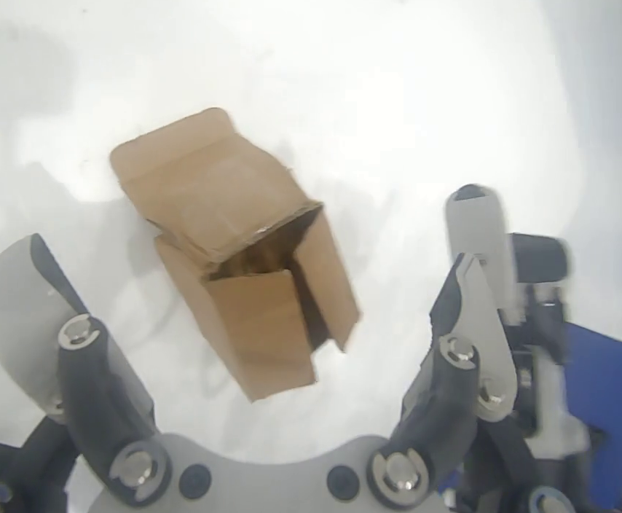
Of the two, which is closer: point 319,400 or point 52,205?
point 52,205

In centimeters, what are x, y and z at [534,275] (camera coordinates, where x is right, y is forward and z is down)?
(13.3, 21.9, 1.1)

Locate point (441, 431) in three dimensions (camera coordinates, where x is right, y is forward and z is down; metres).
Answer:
(0.026, 0.073, 0.035)

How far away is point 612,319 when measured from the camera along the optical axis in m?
3.612

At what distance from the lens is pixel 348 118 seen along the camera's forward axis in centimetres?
27.0

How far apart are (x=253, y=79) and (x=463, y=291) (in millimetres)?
184

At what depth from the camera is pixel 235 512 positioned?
0.056 metres

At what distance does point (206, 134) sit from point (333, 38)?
0.120m

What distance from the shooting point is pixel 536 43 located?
1.299 feet

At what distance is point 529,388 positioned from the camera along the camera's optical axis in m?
0.148

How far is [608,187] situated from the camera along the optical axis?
8.172ft

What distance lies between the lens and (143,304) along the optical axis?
21.6cm

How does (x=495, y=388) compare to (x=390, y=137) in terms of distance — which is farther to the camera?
(x=390, y=137)

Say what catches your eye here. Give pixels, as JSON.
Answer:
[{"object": "carton", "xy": [228, 200]}]

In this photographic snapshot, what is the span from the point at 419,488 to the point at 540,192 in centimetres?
54.3

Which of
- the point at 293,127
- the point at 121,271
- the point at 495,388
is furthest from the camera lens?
the point at 293,127

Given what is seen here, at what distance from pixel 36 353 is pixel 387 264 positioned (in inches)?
12.08

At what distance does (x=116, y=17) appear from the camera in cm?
16.2
